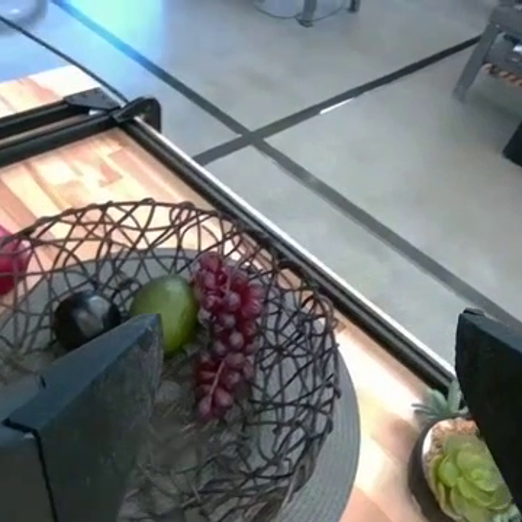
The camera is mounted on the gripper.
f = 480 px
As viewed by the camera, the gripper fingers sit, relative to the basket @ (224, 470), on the right.
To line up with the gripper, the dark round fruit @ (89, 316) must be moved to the right in this image.
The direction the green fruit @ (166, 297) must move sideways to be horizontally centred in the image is right.
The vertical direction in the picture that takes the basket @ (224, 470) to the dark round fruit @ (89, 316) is up.
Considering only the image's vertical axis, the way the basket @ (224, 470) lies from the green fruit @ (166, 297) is down.
